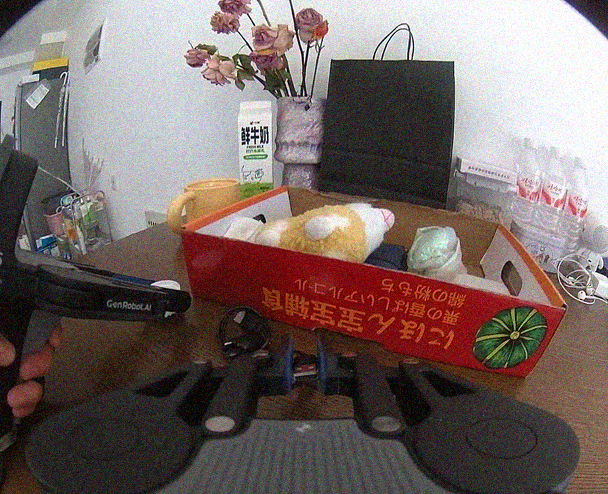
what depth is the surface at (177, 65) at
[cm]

76.7 centimetres

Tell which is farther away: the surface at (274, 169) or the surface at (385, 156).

the surface at (274, 169)

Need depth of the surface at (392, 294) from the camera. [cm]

18.6 centimetres

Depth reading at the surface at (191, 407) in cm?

6.7 centimetres

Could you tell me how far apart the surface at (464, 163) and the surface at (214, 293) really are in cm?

39.8 centimetres

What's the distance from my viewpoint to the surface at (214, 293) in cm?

25.8 centimetres

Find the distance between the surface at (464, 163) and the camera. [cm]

36.4 centimetres

